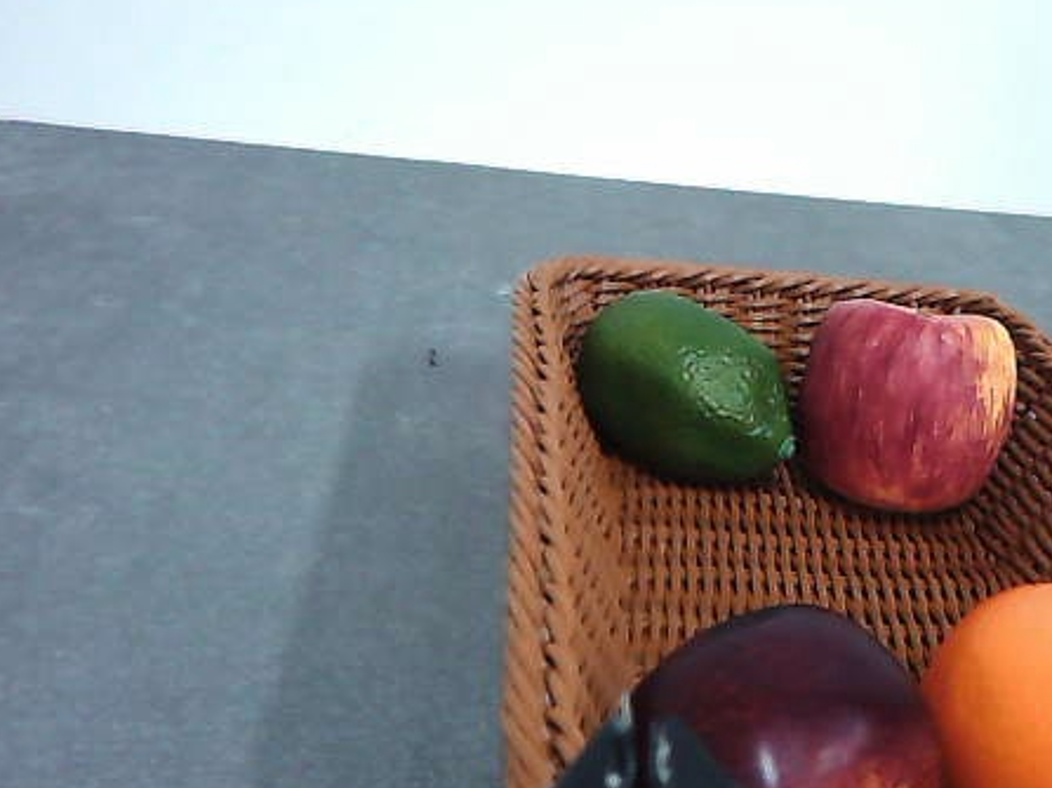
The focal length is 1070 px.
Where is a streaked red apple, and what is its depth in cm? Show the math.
Pixel: (907, 405)
Edges: (800, 393), (1009, 425)
Size in the image = √((1009 - 800)² + (425 - 393)²) = 211 px
Actual size ≈ 6.8 cm
Depth = focal length · actual size / size in the image = 1070 · 6.8 / 211 = 34.5 cm
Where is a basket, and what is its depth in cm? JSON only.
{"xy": [575, 612], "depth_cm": 23.2}
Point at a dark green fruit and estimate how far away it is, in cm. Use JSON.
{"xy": [688, 384], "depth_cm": 34.9}
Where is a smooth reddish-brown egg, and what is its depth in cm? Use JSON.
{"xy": [796, 746], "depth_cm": 19.9}
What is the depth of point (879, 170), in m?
0.728
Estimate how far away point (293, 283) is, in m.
0.508
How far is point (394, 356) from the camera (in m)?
0.458
